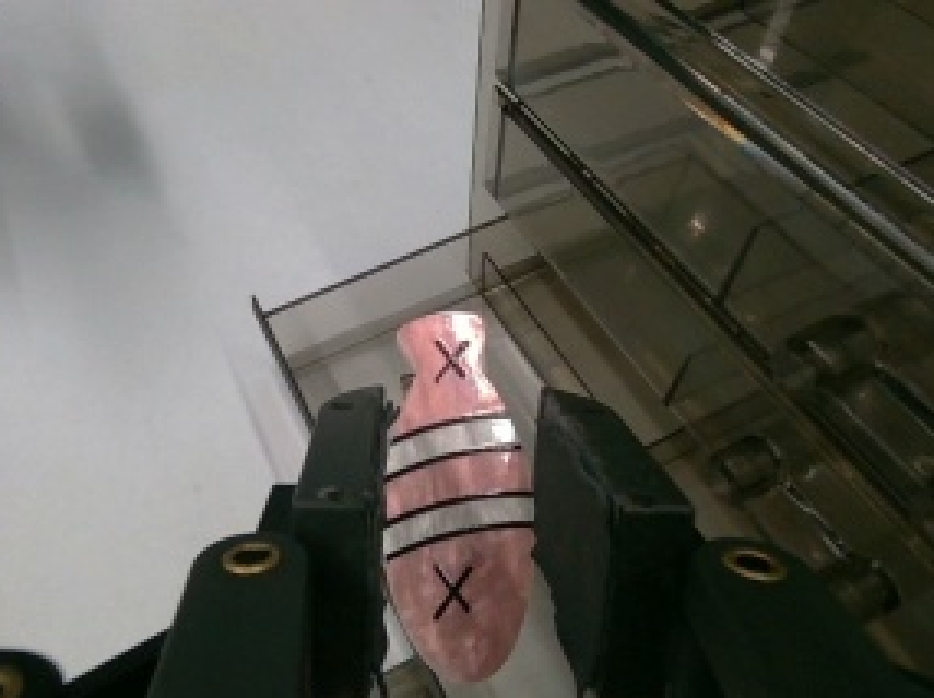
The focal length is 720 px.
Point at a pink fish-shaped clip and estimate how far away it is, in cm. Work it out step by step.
Position in the image: (460, 499)
Endpoints: (458, 312), (458, 679)
Size in the image = 679 - 312 = 367 px
True size ≈ 4.9 cm
Depth = focal length × true size / size in the image = 720 × 4.9 / 367 = 9.6 cm
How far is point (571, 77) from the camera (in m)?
0.14
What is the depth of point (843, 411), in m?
0.10
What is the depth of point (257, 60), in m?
0.30
